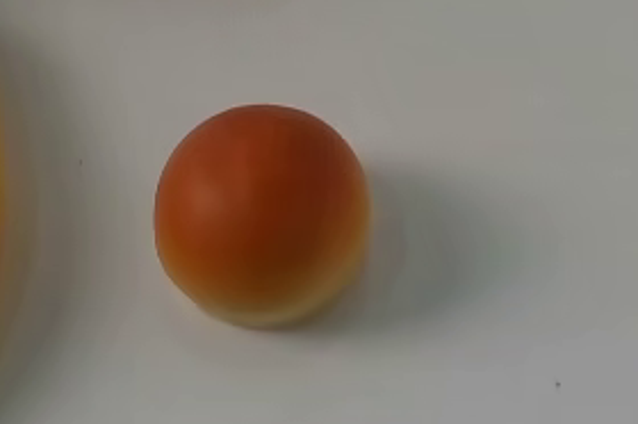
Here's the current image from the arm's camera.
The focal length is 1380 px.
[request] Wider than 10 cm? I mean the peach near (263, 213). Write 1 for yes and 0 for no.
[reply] 0
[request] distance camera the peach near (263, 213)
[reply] Approx. 39.6 cm.
